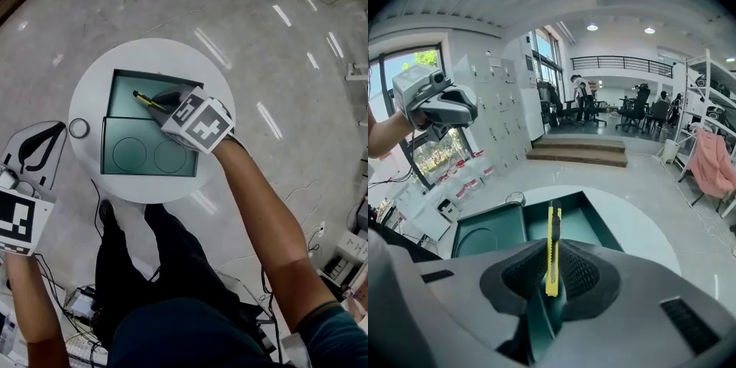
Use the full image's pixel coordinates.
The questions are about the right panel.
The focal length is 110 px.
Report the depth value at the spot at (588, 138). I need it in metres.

About 3.19 metres

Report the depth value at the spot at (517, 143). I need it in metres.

About 2.81 metres

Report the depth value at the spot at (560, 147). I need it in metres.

About 3.21 metres

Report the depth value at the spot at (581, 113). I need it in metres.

About 4.01 metres

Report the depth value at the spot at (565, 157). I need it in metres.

About 2.81 metres

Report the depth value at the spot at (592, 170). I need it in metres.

About 2.38 metres

